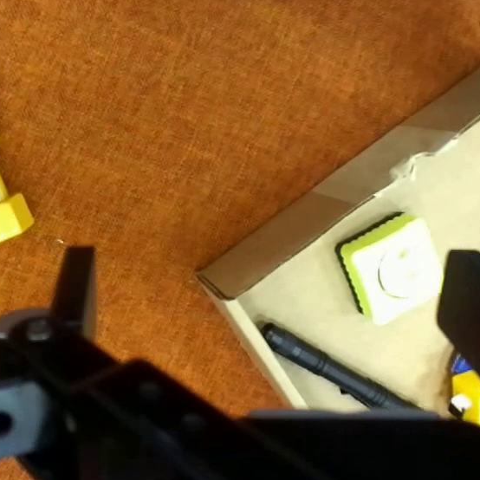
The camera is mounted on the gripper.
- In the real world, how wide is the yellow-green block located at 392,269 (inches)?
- Roughly 2.2 inches
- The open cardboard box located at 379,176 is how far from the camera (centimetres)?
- Roughly 34.7 centimetres
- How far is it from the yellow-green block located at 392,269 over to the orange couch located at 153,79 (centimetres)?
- Roughly 17.9 centimetres
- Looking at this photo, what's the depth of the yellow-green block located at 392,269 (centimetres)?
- Roughly 37.7 centimetres
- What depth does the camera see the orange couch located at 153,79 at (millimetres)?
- Roughly 357 millimetres
